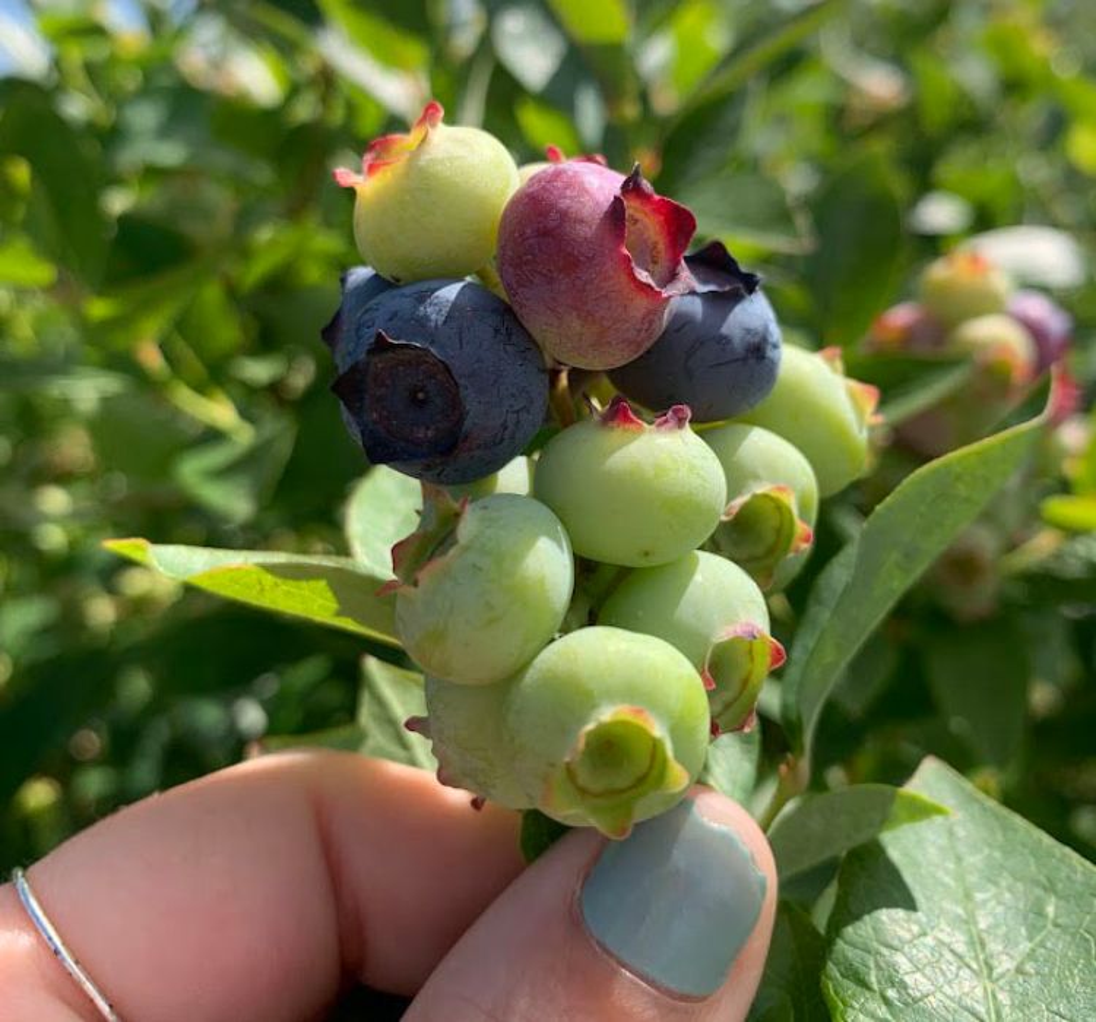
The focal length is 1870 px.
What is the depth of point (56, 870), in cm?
15.2
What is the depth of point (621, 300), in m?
0.124
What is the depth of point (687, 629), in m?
0.125
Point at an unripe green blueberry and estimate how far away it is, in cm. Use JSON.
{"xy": [607, 728], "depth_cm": 11.8}
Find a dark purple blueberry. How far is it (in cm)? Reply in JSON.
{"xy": [437, 377], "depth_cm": 12.3}
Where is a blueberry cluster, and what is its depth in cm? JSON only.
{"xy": [564, 502], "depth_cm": 12.6}
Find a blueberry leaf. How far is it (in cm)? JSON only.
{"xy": [890, 565], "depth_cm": 14.3}
